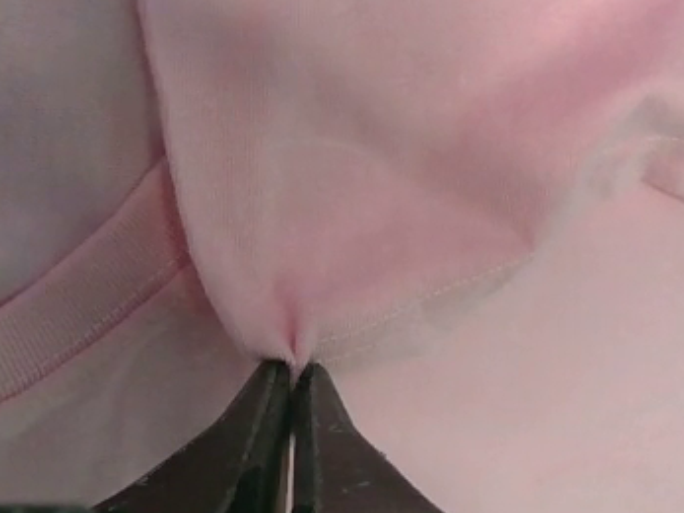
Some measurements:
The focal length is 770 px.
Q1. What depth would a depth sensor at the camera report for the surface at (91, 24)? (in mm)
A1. 118 mm

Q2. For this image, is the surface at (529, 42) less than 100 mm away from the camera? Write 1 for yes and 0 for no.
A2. 0

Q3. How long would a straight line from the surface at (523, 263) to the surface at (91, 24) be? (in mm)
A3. 108 mm

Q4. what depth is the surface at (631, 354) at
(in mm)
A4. 234 mm

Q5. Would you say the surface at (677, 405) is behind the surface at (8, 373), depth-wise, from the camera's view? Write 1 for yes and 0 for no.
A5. 1

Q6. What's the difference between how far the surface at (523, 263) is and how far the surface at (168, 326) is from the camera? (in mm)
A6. 35 mm

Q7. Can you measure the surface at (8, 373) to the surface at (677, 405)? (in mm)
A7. 218 mm

